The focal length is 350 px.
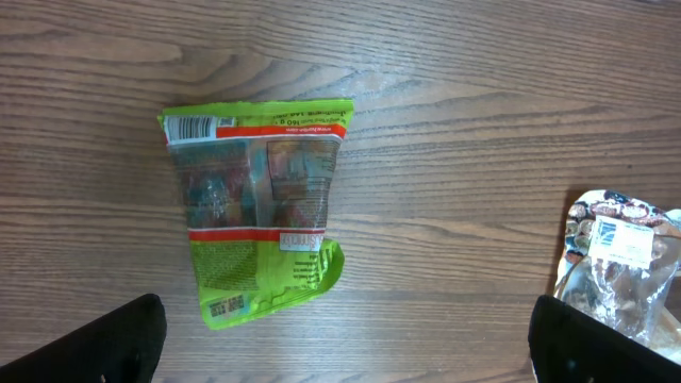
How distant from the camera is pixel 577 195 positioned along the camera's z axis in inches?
13.25

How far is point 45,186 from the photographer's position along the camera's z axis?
10.25 inches

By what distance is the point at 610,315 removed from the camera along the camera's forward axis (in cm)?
35.6

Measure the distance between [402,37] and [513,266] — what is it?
242 mm

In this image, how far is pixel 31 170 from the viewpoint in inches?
10.09

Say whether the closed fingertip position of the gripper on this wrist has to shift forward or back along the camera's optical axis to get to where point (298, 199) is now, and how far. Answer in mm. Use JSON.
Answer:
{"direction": "forward", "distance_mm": 146}

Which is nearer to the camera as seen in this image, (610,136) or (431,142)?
(431,142)

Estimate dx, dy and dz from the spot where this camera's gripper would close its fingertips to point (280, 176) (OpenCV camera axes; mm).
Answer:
(-42, -45, 149)

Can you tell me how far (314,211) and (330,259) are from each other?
3.6 cm

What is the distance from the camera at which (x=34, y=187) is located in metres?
0.259

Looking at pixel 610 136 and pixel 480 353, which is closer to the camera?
pixel 610 136

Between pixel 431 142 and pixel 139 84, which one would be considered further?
pixel 431 142

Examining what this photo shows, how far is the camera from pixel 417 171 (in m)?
0.305

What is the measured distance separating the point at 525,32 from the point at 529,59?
0.073 feet

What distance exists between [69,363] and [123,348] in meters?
0.015

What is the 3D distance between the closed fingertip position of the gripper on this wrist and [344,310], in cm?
24.2

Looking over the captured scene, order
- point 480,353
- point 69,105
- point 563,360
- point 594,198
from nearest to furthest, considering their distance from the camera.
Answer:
point 563,360
point 69,105
point 594,198
point 480,353

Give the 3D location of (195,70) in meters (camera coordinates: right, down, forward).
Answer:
(-0.110, -0.091, 0.259)

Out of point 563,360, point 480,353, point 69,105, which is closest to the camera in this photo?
point 563,360

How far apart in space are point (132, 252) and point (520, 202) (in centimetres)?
34.8

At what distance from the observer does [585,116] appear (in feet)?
1.044

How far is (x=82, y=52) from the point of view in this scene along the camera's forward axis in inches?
9.63

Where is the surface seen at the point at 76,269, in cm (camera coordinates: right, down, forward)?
(-21.6, 6.3, 27.8)

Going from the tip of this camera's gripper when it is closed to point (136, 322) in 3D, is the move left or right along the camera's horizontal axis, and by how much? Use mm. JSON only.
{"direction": "left", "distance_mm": 49}

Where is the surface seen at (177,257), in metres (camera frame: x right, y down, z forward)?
(-0.138, 0.055, 0.289)

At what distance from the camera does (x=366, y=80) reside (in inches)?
11.03

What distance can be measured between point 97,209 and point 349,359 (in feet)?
0.851
